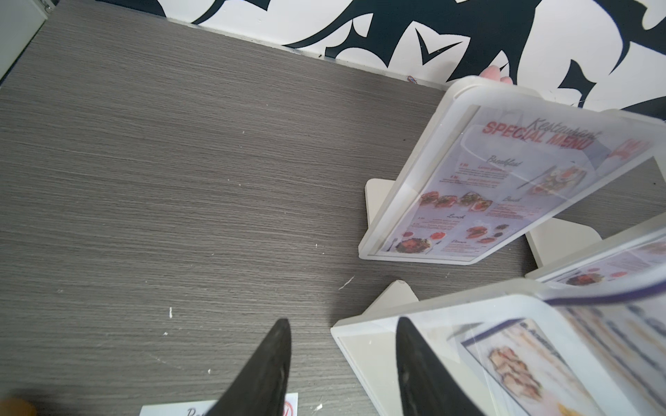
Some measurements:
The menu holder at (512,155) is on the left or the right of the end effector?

My answer: right.

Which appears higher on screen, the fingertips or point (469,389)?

In the picture, the fingertips appear higher than point (469,389).

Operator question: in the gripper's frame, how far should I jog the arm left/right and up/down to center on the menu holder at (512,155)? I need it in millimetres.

Move the gripper 122 mm to the right and 40 mm up.

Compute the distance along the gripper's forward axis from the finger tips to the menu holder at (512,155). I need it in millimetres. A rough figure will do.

About 97 mm.

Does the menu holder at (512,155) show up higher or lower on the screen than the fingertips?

In the photo, the menu holder at (512,155) appears higher than the fingertips.

